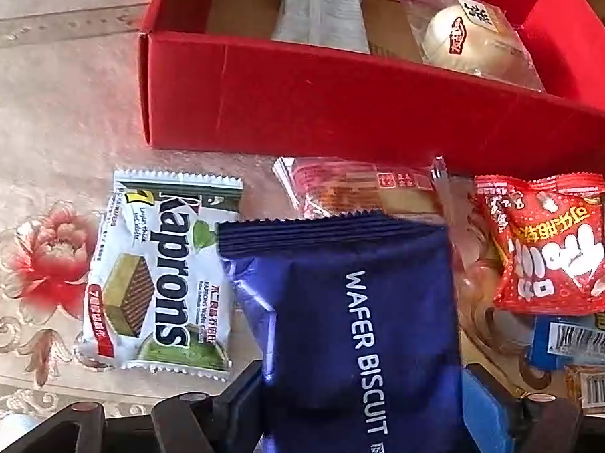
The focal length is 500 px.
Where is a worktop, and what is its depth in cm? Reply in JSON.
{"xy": [5, 123], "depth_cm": 20.3}
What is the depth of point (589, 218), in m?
0.236
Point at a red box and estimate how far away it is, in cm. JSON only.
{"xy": [372, 103], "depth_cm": 21.9}
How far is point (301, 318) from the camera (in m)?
0.136
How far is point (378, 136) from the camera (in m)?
0.238
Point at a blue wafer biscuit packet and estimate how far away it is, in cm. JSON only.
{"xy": [359, 344], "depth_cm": 13.9}
